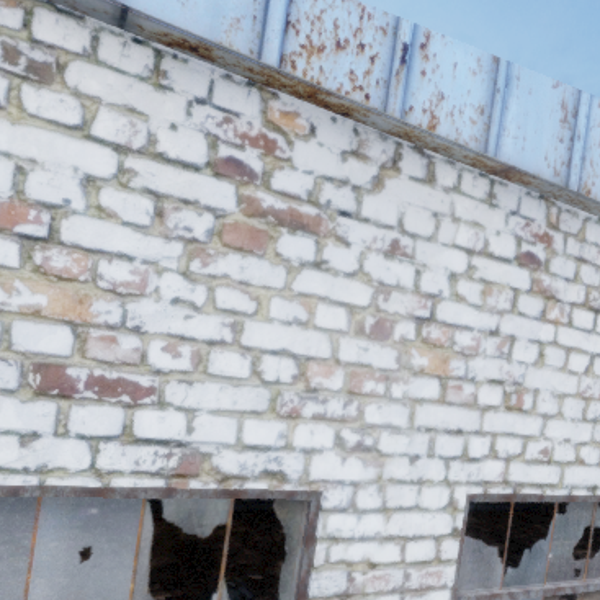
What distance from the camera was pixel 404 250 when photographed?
472 cm

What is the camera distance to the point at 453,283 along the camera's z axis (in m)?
4.93

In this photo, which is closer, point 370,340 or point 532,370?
point 370,340

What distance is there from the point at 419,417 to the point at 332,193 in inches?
84.2

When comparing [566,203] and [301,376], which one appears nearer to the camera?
[301,376]

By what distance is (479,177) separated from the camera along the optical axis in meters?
5.10

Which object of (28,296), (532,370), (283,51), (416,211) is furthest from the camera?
(532,370)

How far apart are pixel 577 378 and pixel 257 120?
4.30 metres

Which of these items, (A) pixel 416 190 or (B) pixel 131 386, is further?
(A) pixel 416 190

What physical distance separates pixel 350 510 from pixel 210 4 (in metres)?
3.97

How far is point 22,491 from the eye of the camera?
11.2 feet

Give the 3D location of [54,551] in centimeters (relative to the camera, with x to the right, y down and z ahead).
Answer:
(-465, 481, 965)

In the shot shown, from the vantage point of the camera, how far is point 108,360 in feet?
12.0

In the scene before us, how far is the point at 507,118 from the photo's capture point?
4.87 m

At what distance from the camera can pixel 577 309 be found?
18.5 ft

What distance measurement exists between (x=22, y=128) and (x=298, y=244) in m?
1.99

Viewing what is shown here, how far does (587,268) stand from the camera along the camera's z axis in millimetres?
5705

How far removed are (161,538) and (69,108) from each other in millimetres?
9824

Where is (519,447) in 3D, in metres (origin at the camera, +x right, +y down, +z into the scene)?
(2.30, 1.54, 5.21)

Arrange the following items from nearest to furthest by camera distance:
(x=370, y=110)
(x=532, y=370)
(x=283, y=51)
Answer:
(x=283, y=51)
(x=370, y=110)
(x=532, y=370)

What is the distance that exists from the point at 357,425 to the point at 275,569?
7.14 metres

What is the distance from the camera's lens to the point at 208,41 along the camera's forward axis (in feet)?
12.5

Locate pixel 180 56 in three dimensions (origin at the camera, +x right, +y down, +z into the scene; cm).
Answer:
(-83, -169, 399)
